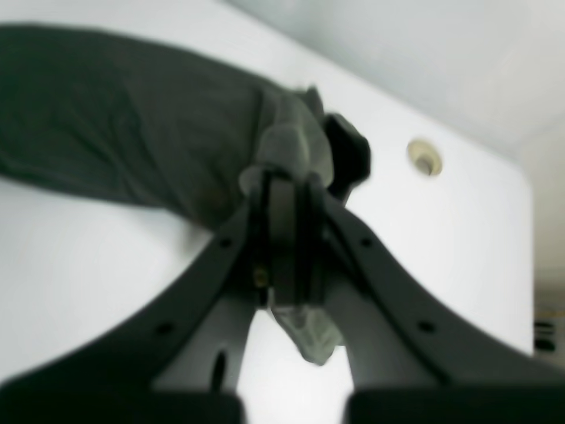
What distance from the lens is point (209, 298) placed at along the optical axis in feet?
0.216

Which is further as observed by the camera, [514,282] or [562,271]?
[562,271]

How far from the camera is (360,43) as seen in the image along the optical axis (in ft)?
1.611

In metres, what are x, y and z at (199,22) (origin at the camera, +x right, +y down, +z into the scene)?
(-0.104, -0.238, 0.408)

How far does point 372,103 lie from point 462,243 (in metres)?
0.236

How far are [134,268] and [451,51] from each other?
0.516 meters

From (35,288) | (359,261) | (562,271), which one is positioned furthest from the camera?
(562,271)

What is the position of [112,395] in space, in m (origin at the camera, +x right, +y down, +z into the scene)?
(-0.020, 0.021, 0.038)

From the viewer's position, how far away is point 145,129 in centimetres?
30.6

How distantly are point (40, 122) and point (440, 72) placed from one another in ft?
1.750

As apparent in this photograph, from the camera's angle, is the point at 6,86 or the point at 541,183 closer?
the point at 6,86

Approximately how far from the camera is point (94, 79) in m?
0.306

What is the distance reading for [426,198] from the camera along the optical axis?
0.443 metres

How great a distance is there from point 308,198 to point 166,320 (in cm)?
5.7

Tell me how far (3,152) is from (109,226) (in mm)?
105

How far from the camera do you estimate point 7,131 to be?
289 mm

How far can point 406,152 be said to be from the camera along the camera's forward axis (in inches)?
18.05

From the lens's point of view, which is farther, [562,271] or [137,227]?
[562,271]

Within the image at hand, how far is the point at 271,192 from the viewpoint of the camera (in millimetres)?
101

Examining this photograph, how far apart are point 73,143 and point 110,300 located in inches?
5.73

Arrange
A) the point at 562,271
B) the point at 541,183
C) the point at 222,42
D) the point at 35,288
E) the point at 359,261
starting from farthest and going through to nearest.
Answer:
the point at 562,271 > the point at 541,183 > the point at 222,42 > the point at 35,288 > the point at 359,261

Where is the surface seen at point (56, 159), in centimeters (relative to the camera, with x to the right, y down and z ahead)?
(-20.1, -4.7, 29.5)

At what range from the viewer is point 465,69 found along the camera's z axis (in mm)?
490
